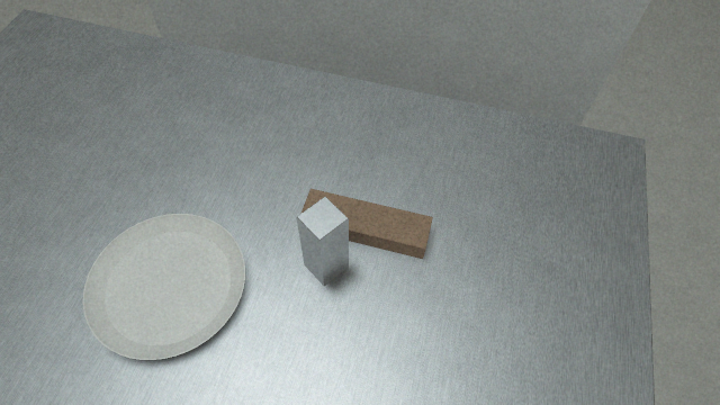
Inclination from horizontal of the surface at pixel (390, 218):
0°
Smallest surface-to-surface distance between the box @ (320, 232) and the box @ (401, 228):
1.2 centimeters
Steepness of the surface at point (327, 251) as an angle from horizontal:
90°
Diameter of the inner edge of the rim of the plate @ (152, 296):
15.9 centimeters
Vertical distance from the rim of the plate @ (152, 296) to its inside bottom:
1.0 centimeters
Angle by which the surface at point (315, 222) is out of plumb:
90°
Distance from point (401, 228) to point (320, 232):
12.1 centimeters
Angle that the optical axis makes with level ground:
57°
